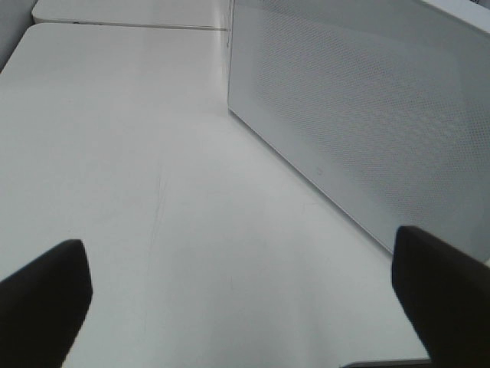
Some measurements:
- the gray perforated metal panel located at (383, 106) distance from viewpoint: 0.344 meters
